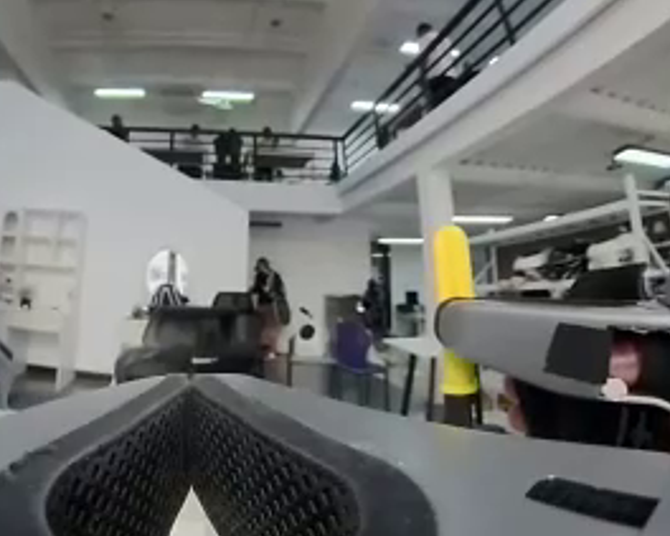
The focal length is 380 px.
Estimate depth: point [67, 280]. Answer in a sentence. Point [67, 280] lies at roughly 3.31 m from the camera.
Estimate the distance that separates point [399, 311] and point [24, 80]. Tell me briefly. Straight-line distance, point [399, 311] to point [24, 80]: 8.17 m.
I need to know if point [432, 120] is closer than 7 m to the camera. Return a boolean. True
How far is point [381, 133] from where the picture was taken? Answer in a sentence. Point [381, 133] is at a depth of 5.50 m.
Is point [399, 311] less than 20 m out from the lens? Return a boolean. True
Which has the larger depth value, point [143, 242] or point [44, 64]? Answer in a sentence. Of point [143, 242] and point [44, 64], the camera is farther from point [44, 64].
